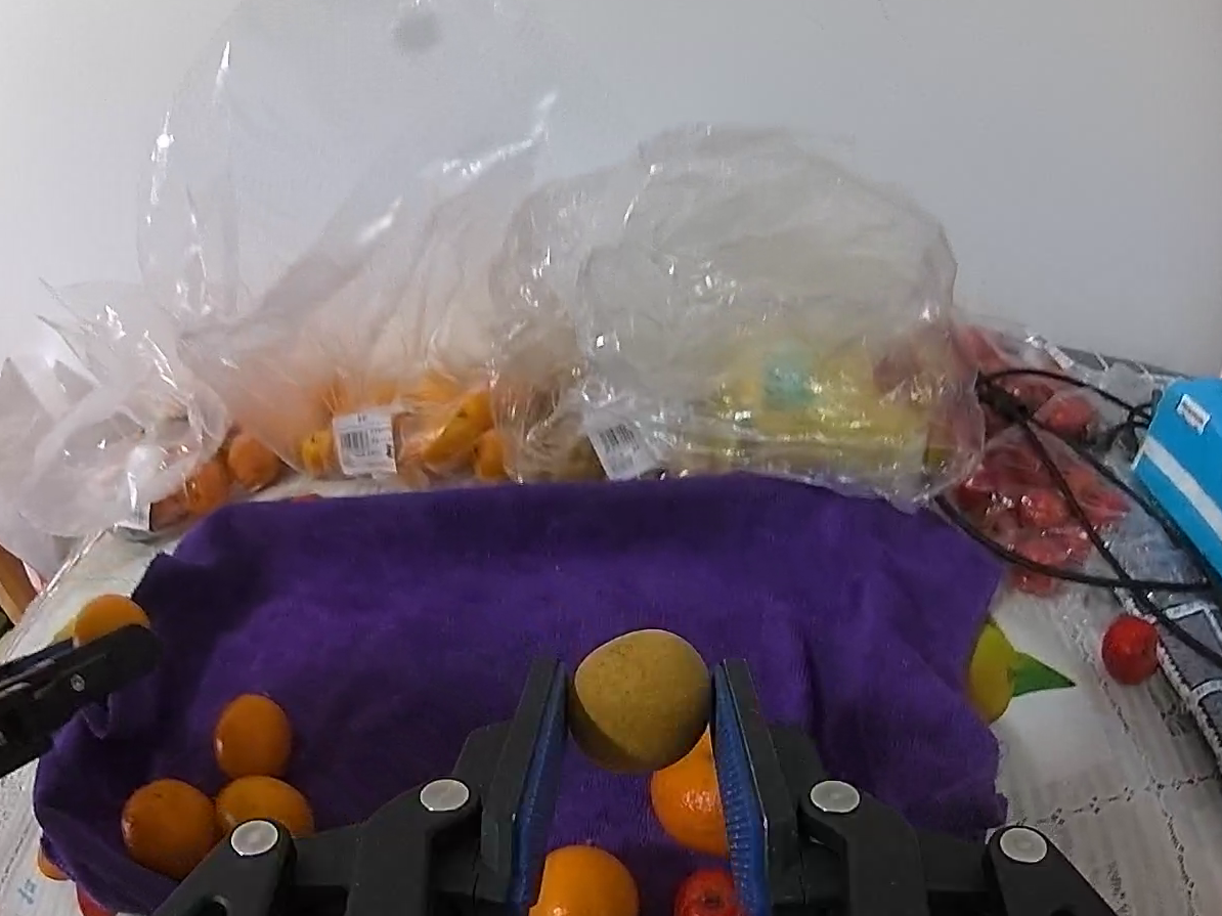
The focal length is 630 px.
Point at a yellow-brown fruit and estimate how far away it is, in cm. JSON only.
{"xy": [641, 712], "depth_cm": 10.5}
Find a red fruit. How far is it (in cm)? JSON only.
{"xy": [710, 909], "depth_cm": 14.0}
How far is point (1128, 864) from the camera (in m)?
0.13
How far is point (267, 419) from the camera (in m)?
0.32
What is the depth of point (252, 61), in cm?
17.9
